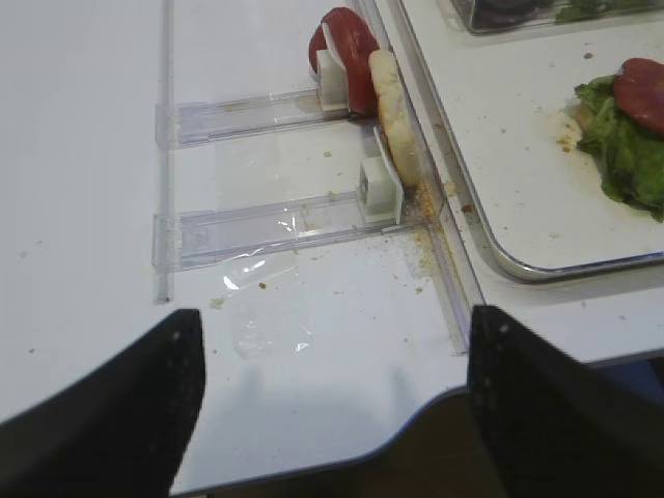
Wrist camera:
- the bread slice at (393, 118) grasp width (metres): 0.015
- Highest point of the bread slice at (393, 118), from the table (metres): 0.082
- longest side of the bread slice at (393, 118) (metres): 0.085
